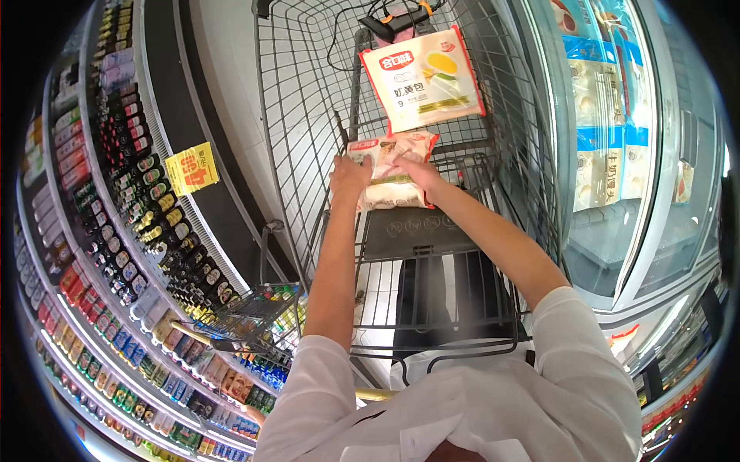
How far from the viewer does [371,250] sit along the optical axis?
506 mm

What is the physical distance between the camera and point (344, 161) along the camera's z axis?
51.2 cm

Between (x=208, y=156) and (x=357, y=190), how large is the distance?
95.9 cm

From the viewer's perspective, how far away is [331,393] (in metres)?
0.220

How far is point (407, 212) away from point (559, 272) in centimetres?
35.0

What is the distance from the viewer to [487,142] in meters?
0.582

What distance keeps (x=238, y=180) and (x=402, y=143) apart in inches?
46.28

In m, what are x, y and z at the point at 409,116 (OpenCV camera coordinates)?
(0.074, -0.255, 0.492)

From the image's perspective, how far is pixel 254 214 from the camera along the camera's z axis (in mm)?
1303

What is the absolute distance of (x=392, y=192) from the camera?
477mm

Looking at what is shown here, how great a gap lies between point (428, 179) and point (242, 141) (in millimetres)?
1195

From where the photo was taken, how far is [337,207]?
419mm

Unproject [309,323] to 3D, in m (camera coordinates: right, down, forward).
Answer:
(-0.100, 0.138, 0.317)

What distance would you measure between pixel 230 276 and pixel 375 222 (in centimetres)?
112.6

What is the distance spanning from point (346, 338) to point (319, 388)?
11.4 cm

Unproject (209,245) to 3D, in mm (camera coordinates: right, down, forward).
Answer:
(-940, 94, 1085)

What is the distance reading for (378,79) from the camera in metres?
0.461

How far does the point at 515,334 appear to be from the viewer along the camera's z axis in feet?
0.960
